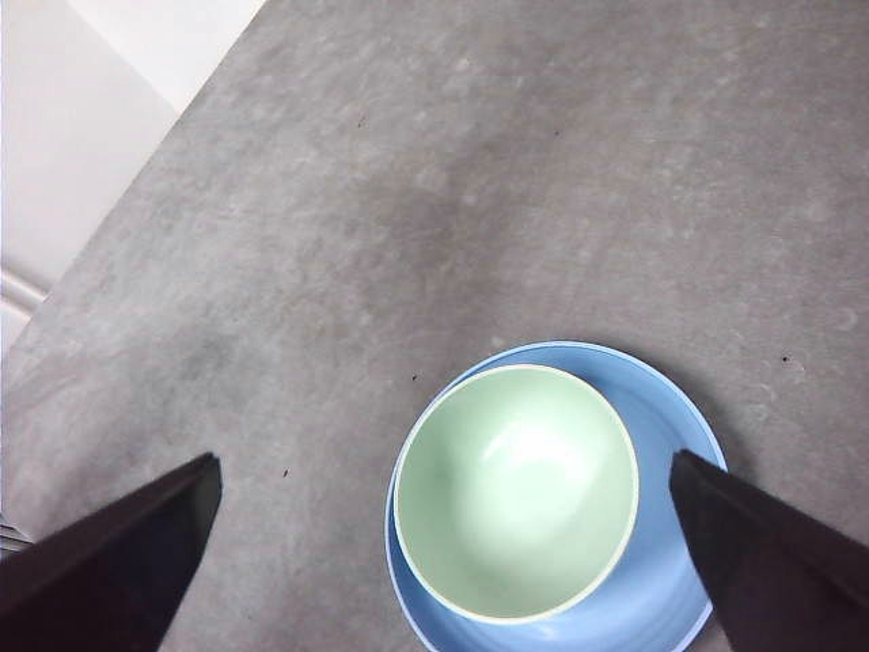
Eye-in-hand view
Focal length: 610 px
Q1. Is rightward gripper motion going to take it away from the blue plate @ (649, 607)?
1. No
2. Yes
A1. 1.

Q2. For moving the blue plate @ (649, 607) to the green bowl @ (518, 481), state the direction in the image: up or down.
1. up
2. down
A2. 1.

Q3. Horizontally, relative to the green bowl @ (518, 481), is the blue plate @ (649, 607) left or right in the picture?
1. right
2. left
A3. 1.

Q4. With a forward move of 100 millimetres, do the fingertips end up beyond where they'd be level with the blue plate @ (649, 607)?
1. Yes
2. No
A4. 2.

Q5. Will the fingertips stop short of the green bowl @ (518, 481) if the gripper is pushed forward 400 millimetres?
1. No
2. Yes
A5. 1.

